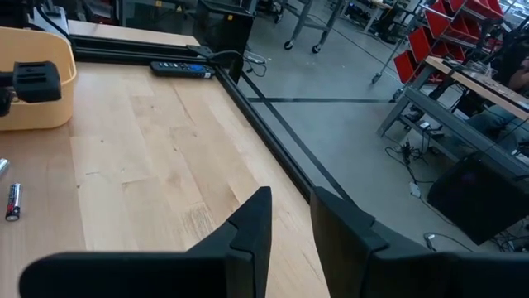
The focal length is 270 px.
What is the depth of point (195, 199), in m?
0.36
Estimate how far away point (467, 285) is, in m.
0.04
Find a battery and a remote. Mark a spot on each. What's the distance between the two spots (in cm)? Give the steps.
Battery: pixel (15, 189), depth ≈ 28.7 cm
Remote: pixel (164, 69), depth ≈ 54.7 cm
Difference across the image ≈ 22.0 cm
Depth difference = 54.7 − 28.7 = 26.0 cm
Total distance = √(difference across the image² + depth difference²) = √(22.0² + 26.0²) = 34.1 cm
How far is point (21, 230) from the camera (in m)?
0.27
